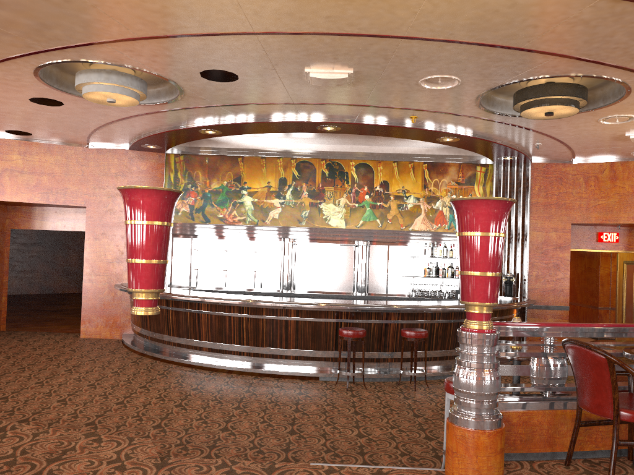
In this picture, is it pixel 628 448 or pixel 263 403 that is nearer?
pixel 628 448

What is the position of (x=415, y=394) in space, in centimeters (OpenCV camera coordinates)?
(121, 185, 678)

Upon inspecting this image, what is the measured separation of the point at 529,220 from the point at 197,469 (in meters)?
8.48

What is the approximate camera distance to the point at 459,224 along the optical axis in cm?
322

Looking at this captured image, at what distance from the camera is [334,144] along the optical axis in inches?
409

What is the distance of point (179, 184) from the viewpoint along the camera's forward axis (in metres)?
10.6

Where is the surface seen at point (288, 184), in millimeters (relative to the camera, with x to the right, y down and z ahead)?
(-539, -1159, 10509)

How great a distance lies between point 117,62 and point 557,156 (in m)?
7.51

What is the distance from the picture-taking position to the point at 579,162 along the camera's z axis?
1005cm

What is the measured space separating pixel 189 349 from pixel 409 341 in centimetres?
325

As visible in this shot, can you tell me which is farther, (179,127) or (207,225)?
(207,225)

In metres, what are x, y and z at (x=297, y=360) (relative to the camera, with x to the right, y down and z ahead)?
(-0.27, 1.59, 7.60)

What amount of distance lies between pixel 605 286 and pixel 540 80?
792cm

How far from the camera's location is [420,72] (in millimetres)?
5688

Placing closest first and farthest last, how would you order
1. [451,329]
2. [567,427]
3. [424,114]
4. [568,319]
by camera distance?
[567,427]
[424,114]
[451,329]
[568,319]

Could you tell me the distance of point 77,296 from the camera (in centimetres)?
1968

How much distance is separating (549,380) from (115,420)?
3957 millimetres

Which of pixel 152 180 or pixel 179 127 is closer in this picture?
pixel 179 127

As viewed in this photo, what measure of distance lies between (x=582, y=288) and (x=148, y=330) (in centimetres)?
1022

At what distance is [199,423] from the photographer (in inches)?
210

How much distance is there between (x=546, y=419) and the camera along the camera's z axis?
354 centimetres

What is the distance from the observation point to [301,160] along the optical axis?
10513 mm

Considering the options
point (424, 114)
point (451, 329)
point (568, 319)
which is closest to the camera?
point (424, 114)
